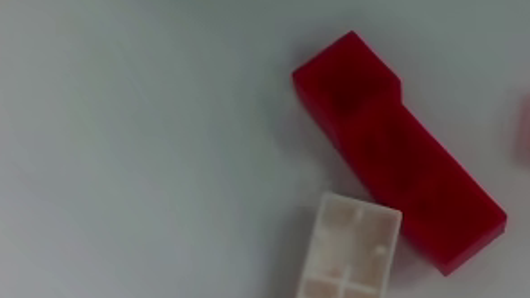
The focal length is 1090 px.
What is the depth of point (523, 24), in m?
0.228
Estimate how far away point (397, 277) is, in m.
0.217
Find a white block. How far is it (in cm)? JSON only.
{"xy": [345, 279], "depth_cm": 20.6}
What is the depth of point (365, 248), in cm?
20.7
